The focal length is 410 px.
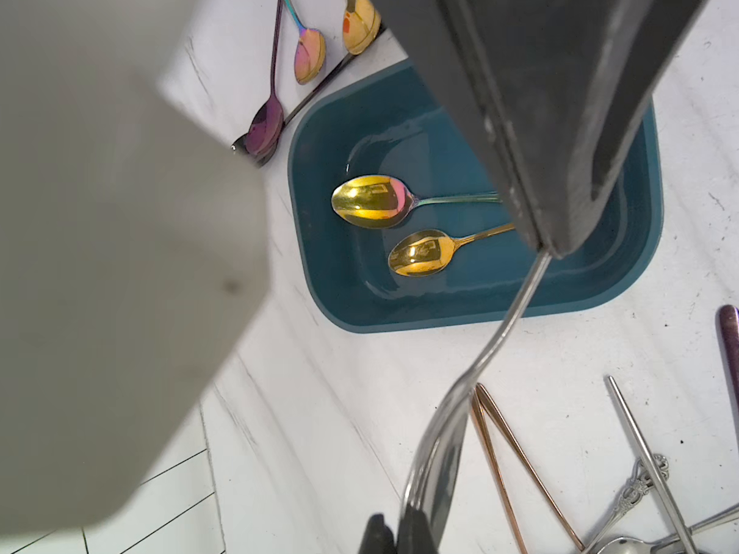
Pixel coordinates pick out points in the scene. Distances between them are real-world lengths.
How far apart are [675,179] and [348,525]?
1.325 ft

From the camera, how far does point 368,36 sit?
0.33 metres

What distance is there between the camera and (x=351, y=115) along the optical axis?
321 mm

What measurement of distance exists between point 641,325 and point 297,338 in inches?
11.87

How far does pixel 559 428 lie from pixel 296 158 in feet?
0.91

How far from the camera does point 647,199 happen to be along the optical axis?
223mm

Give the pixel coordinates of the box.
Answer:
(418, 308)

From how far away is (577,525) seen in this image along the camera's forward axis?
302 millimetres

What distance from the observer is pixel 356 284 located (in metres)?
0.35

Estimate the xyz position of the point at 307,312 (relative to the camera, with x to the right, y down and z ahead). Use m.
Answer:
(-0.061, 0.034, 0.415)

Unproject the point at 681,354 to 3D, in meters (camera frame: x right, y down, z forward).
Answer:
(0.206, 0.048, 0.259)

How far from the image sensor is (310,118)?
0.31 meters

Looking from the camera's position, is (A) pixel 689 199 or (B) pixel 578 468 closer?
(A) pixel 689 199

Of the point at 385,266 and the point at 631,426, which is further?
the point at 385,266

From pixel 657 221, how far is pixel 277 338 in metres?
0.35

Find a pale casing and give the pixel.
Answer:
[6, 277]

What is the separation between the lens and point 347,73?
1.186 ft

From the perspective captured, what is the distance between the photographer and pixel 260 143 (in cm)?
40.3

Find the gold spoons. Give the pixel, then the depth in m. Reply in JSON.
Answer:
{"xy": [371, 201], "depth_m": 0.316}
